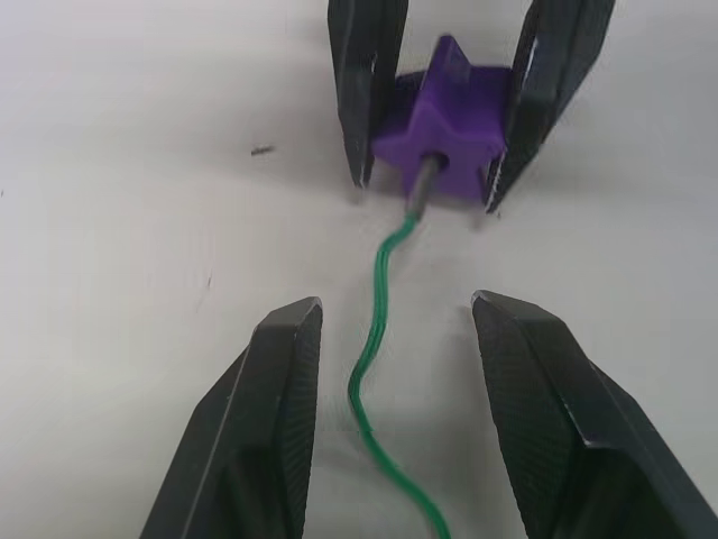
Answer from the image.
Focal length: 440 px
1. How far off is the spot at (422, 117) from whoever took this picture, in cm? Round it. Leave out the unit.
10
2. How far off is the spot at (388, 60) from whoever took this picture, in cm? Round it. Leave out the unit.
11
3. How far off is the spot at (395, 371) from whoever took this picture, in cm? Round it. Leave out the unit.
10
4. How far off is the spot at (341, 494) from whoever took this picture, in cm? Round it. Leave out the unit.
9
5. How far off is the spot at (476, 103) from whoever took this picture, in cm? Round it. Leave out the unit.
11
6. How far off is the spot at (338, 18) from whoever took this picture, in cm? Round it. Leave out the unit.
10
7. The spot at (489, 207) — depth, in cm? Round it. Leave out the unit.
12
